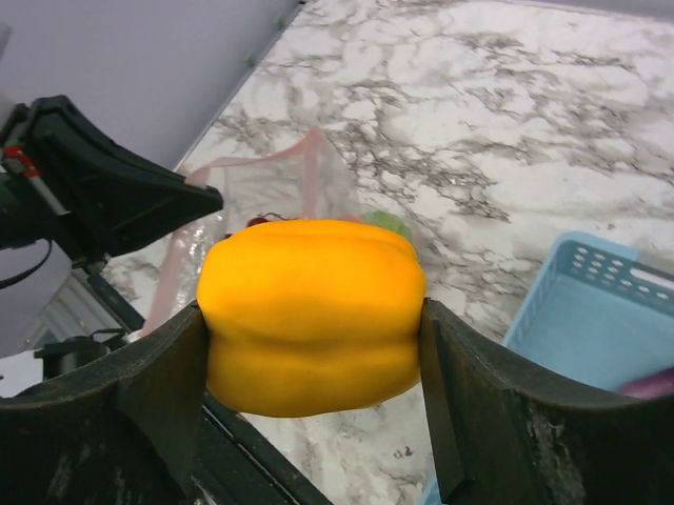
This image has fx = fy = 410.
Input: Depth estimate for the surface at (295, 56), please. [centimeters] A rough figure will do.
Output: about 75 centimeters
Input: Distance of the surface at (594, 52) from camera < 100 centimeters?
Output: yes
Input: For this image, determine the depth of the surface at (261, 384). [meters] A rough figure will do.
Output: about 0.13 meters
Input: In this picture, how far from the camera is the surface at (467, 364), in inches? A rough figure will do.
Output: about 3 inches
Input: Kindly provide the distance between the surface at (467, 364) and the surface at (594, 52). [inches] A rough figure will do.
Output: about 24 inches
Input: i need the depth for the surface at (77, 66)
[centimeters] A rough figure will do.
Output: about 61 centimeters
